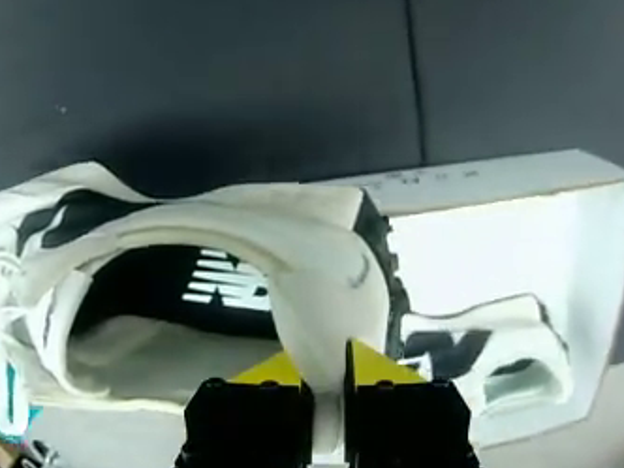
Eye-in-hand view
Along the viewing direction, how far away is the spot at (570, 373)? Around 32.1 cm.
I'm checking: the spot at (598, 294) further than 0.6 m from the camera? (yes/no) No.
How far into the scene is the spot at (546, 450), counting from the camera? The depth is 162.7 cm.
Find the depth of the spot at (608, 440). Roughly 159.8 cm.
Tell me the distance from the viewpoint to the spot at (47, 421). Around 195.0 cm.
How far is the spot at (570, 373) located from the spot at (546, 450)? They're about 193.3 cm apart.
